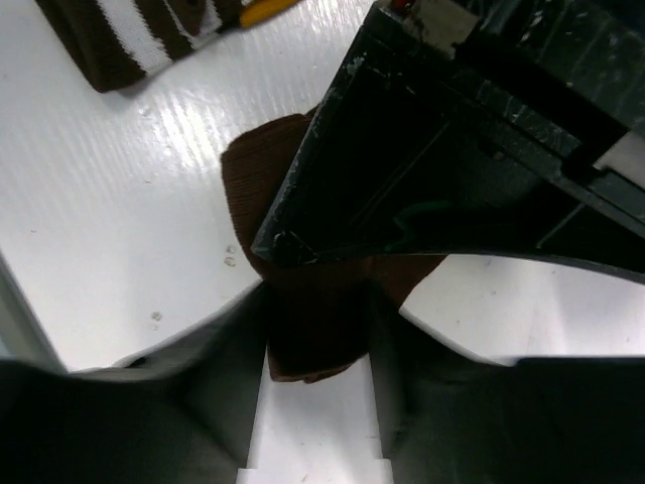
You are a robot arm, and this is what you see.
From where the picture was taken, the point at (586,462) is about 29 mm away.
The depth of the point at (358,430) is 184 mm.
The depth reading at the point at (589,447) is 29 mm.
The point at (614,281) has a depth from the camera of 176 mm.
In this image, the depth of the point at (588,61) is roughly 62 mm.
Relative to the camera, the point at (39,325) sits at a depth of 161 mm.
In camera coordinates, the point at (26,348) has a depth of 162 mm.
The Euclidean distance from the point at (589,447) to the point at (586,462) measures 1 mm.
